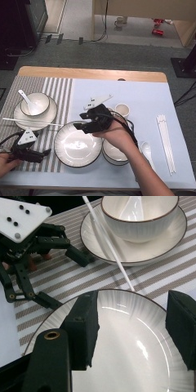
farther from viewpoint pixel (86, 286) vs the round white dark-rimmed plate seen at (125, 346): Pixel (86, 286)
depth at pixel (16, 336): 10.6 inches
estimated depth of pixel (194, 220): 12.2 inches
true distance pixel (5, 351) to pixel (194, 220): 15.0 inches
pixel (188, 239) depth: 11.5 inches
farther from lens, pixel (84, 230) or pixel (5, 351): Pixel (84, 230)
